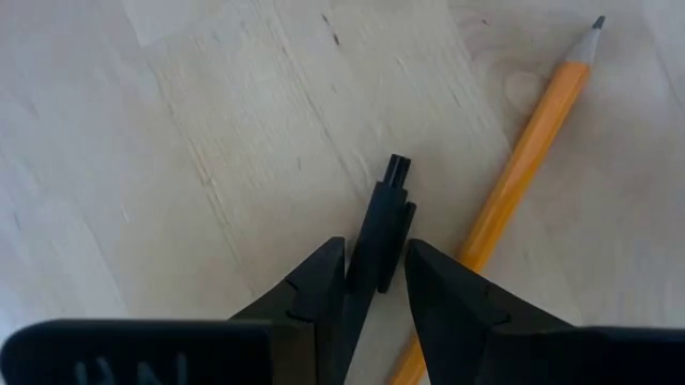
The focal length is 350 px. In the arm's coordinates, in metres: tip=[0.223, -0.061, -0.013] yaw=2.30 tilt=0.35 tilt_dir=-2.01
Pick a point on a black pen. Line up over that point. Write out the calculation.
Black pen: at (377, 241)
Where the gripper would land: (377, 256)
Error right in the picture ~ 0.000 m
Error up in the picture ~ 0.006 m
Picture right, in the arm's axes = (cos(yaw), sin(yaw)) = (cos(2.30), sin(2.30)) = (-0.666, 0.746)
Picture up, in the arm's axes = (-sin(yaw), cos(yaw)) = (-0.746, -0.666)
Move = error right * picture right + error up * picture up = 0.000 * (-0.666, 0.746) + 0.006 * (-0.746, -0.666) = (-0.004, -0.004) m
Goal = tip + move = (0.223, -0.061) + (-0.004, -0.004) = (0.219, -0.065) m
Length of the move = sqrt((-0.004)**2 + (-0.004)**2) = 0.006 m
Lined up already (within 0.02 m)? 0.006 < 0.02, so yes
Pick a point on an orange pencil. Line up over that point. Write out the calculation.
Orange pencil: at (514, 186)
Where the gripper would land: (377, 256)
Error right in the picture ~ 0.040 m
Error up in the picture ~ 0.022 m
Picture right, in the arm's axes = (cos(yaw), sin(yaw)) = (cos(2.30), sin(2.30)) = (-0.666, 0.746)
Picture up, in the arm's axes = (-sin(yaw), cos(yaw)) = (-0.746, -0.666)
Move = error right * picture right + error up * picture up = 0.040 * (-0.666, 0.746) + 0.022 * (-0.746, -0.666) = (-0.043, 0.015) m
Goal = tip + move = (0.223, -0.061) + (-0.043, 0.015) = (0.180, -0.046) m
Length of the move = sqrt((-0.043)**2 + 0.015**2) = 0.046 m
Lined up already (within 0.02 m)? 0.046 >= 0.02, so no
